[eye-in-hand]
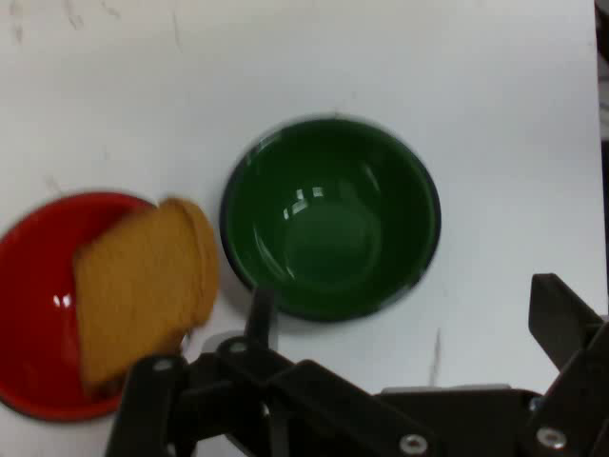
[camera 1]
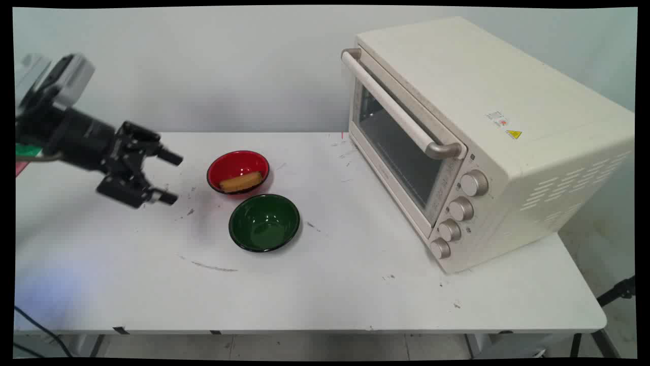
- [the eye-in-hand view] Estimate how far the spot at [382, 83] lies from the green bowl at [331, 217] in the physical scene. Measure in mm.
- 145mm.
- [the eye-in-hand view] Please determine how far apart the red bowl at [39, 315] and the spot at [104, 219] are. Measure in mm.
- 79mm.
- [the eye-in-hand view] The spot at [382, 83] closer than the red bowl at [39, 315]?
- No.
